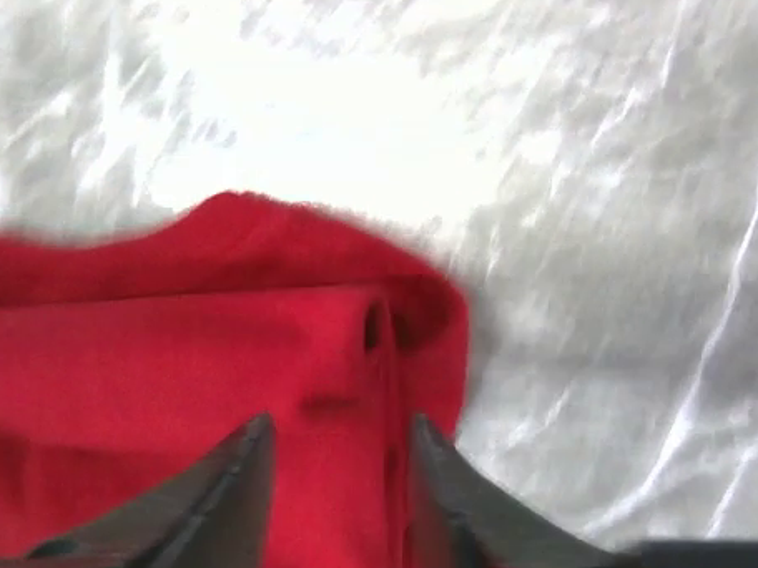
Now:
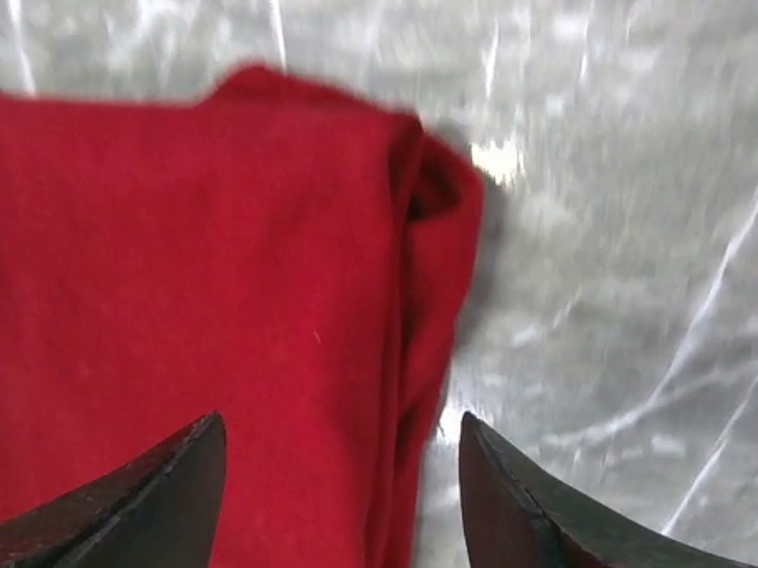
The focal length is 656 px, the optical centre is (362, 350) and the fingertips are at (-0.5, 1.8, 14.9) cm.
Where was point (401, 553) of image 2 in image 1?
out of view
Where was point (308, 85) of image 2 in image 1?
[285, 206]
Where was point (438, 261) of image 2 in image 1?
[432, 380]
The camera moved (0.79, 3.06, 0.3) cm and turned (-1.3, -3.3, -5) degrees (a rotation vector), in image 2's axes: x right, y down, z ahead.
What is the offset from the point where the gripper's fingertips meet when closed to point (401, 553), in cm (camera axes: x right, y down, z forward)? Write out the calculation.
Same point in image 1: out of view, so can't triangulate
Estimated depth ≈ 21.6 cm
Right of the camera = (x - centre x) * depth / focal length = (401 - 362) * 21.6 / 656 = 1.3 cm
Down from the camera = (y - centre y) * depth / focal length = (553 - 350) * 21.6 / 656 = 6.7 cm
Offset = (right, down, depth) - fingertips = (1.3, 6.7, 21.6) - (-0.5, 1.8, 14.9) = (1.8, 4.9, 6.7) cm
Would the fingertips close on that exact spot? no
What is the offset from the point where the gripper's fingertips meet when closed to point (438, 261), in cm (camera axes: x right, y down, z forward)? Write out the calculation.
Same point in image 1: (432, 380)
Lens distortion: small
With the camera's turn undone = (432, 380) rotated by (1.3, 3.3, 5) degrees = (468, 373)
Shift in y = 373 - 261 = 112 px
Pixels from centre = 373 - 350 = 23 px
Depth = (focal length * move down - pixels from centre * move ahead) / shift = (656 * 3.06 - 23 * 0.3) / 112 = (2007.36 - 6.9) / 112 = 2000.46 / 112 = 17.9 cm
Right of the camera = (x - centre x) * depth / focal length = (438 - 362) * 17.9 / 656 = 2.1 cm
Down from the camera = (y - centre y) * depth / focal length = (261 - 350) * 17.9 / 656 = -2.4 cm
Offset = (right, down, depth) - fingertips = (2.1, -2.4, 17.9) - (-0.5, 1.8, 14.9) = (2.6, -4.2, 3.0) cm
Would the fingertips close on that exact spot? no
